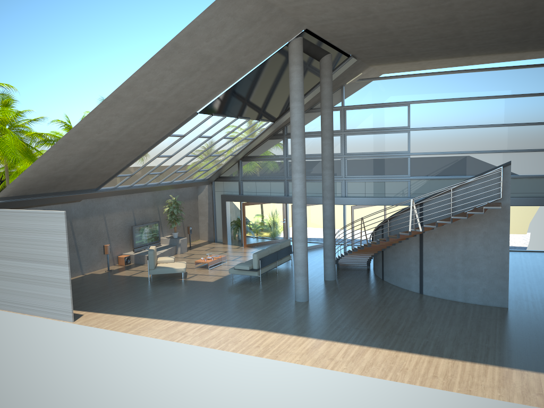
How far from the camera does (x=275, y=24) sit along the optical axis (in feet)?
35.8

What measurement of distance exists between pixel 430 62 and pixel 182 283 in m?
11.6

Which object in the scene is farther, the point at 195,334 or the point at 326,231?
the point at 326,231

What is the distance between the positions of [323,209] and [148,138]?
566 centimetres

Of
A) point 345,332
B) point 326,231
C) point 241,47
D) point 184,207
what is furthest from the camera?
point 184,207

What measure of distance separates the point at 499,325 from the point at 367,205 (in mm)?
7888

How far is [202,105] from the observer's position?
13.3 m

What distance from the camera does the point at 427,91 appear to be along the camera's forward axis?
16.9 m

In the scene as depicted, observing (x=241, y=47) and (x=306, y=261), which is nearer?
(x=241, y=47)

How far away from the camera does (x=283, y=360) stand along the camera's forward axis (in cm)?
905

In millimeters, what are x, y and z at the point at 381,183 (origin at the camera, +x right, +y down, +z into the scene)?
(4123, -772, 17793)

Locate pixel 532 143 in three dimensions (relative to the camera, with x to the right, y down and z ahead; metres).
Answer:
(8.85, -2.07, 16.04)

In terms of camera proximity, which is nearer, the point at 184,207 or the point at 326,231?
the point at 326,231

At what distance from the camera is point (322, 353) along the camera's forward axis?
937cm

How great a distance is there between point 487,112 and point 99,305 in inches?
552

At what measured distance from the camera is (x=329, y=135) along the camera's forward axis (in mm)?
14328

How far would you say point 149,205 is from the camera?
64.3 ft

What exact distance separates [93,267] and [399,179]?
11617mm

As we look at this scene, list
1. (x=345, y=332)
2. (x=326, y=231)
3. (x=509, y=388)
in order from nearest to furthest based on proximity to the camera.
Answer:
(x=509, y=388), (x=345, y=332), (x=326, y=231)

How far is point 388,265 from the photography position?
1427cm

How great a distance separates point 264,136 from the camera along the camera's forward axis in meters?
18.9

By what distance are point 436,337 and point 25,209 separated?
1228cm

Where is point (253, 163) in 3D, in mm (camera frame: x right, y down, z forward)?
(-796, -1742, 20458)
